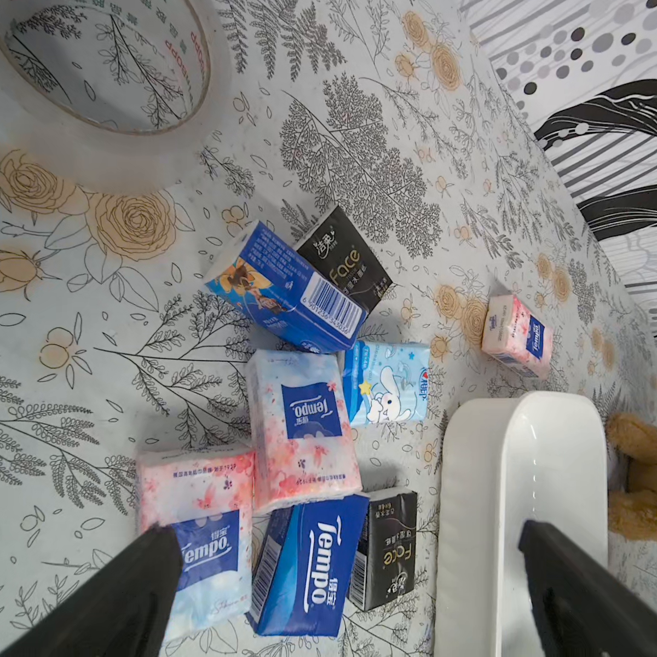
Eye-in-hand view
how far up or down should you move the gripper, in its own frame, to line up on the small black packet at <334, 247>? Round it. Up 3 cm.
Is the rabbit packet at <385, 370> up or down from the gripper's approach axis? Down.
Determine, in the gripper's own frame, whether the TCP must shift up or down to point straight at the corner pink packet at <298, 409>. Down.
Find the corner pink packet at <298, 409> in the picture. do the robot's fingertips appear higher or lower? Lower.
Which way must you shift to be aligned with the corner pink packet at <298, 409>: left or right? Left.
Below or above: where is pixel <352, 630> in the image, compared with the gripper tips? Below.
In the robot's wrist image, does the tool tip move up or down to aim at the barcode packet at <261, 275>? Up.
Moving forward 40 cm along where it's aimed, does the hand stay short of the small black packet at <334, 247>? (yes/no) No.
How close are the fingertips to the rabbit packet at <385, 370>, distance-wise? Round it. 15 cm.
